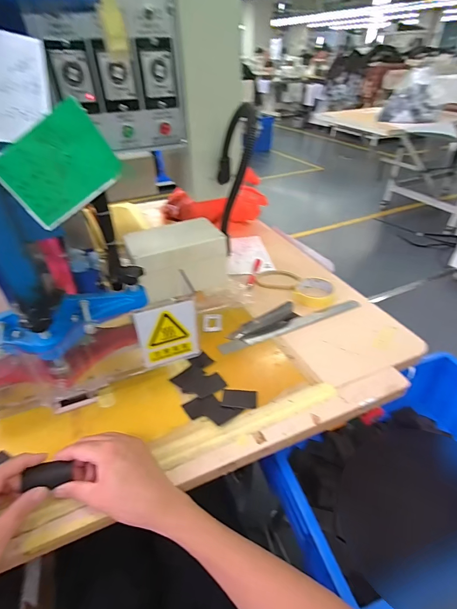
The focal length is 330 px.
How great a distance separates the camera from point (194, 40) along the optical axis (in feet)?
1.812

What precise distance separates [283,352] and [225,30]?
0.527 m

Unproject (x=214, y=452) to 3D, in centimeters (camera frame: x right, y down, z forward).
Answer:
(-1.9, 20.7, 44.1)

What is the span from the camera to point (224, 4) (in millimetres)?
548

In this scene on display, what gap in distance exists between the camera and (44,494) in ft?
1.208

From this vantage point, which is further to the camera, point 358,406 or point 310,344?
point 310,344

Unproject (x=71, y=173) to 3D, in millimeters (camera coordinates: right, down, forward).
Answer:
(-136, -111, 300)

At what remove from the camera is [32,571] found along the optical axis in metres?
0.483

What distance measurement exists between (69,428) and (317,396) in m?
0.380

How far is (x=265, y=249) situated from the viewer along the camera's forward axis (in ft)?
3.075

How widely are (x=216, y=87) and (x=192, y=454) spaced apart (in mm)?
594

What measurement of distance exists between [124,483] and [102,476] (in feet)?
0.107

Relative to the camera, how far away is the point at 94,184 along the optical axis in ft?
1.003

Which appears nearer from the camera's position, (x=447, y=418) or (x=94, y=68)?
(x=94, y=68)

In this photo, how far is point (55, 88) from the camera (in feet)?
1.651

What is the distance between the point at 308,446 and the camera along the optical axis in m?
0.712

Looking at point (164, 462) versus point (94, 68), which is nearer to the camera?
point (164, 462)

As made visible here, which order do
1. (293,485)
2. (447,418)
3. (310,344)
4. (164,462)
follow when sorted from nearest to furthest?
(164,462)
(293,485)
(310,344)
(447,418)

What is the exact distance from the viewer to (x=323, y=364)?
1.888 ft

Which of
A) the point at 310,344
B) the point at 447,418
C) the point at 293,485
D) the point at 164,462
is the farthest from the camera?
the point at 447,418

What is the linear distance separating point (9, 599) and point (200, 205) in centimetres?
99.2

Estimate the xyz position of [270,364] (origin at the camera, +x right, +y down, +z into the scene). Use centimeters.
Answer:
(7.4, 10.7, 56.9)

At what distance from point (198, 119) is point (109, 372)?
45.7 cm
